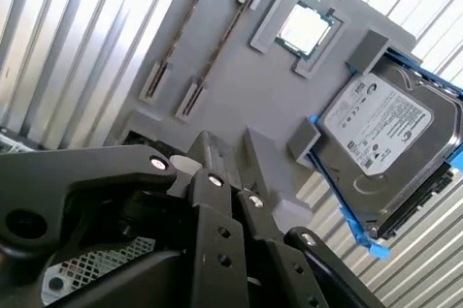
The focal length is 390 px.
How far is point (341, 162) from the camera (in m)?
0.310
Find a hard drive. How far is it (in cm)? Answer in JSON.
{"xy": [393, 127], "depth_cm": 27.4}
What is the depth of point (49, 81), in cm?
35.6
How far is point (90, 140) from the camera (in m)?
0.388
